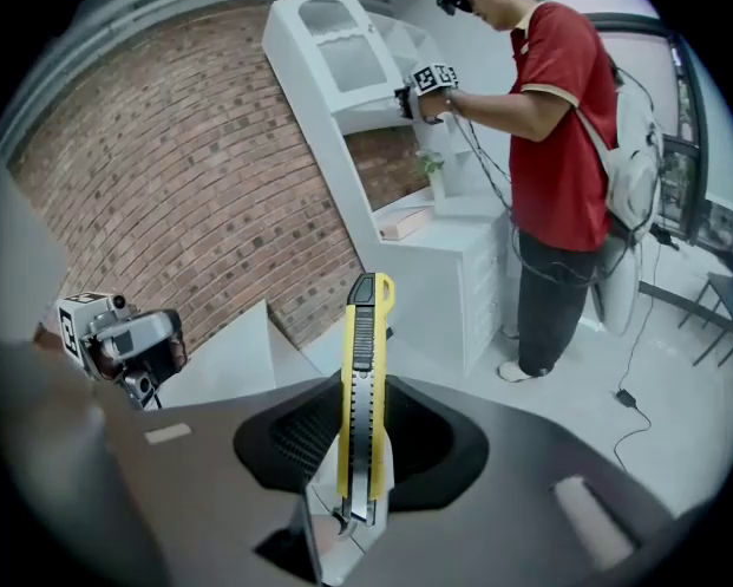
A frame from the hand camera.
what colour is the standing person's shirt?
Red
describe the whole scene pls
A fisheye view looks past a gripper holding a utility knife into a bright room with a brick-patterned wall and a white cabinet. A person with a backpack and a wrist-mounted device with marker patterns stands on the right, with cables hanging down. Another device with a marker pattern is visible on the left.
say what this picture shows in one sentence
A wrist or gripper camera view of a box cutter held in front of the gripper, with a person wearing a backpack standing in a room behind it.
If you measured from the camera, how much farther would the point at (484, 178) be than the knife at (362, 393)?
Estimated 86.2 centimeters.
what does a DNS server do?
Translates domain names to IP addresses
Is the point at (430, 230) nearer the camera than the point at (316, 285), or is it the reverse?
The closer one is the point at (430, 230).
Tell me the distance from the camera to the point at (410, 210).
It's about 73.4 centimeters away.
Of the point at (353, 214) and the point at (436, 363), which sits deeper in the scene?
Probably the point at (436, 363).
